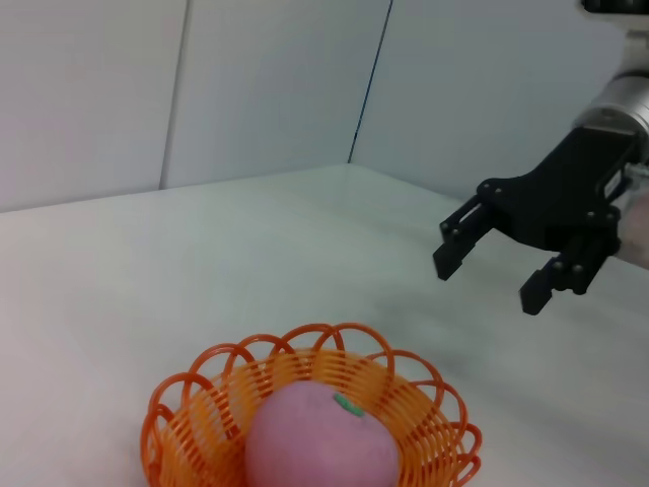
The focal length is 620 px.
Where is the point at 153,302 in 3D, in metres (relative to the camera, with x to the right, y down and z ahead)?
(-0.105, 0.036, 0.397)

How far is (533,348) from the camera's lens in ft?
1.540

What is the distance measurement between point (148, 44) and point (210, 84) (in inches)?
3.42

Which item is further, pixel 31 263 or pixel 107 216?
pixel 107 216

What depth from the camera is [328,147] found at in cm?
82.1

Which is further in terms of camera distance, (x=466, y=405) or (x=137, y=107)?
(x=137, y=107)

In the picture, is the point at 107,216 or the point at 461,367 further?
the point at 107,216

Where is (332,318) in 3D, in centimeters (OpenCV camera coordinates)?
(1.0, 5.1, 43.6)

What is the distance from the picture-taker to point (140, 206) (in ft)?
1.794

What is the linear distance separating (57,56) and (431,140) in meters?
0.522

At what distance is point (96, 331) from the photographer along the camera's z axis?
35.3 cm

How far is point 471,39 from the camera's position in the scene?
0.791 metres

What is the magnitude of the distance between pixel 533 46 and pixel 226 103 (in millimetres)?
393

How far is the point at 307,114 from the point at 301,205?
0.475 feet

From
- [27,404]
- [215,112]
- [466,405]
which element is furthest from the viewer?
[215,112]

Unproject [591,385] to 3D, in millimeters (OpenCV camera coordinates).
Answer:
(192, 97, 437)

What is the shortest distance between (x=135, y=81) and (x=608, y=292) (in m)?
0.498

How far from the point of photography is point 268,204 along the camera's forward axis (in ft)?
2.096

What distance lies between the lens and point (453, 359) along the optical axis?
1.386 feet

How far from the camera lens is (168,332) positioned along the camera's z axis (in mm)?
369

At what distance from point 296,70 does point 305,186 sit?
0.132m

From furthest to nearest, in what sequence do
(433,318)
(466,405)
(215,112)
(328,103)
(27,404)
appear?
(328,103)
(215,112)
(433,318)
(466,405)
(27,404)

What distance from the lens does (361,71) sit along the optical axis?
810 mm
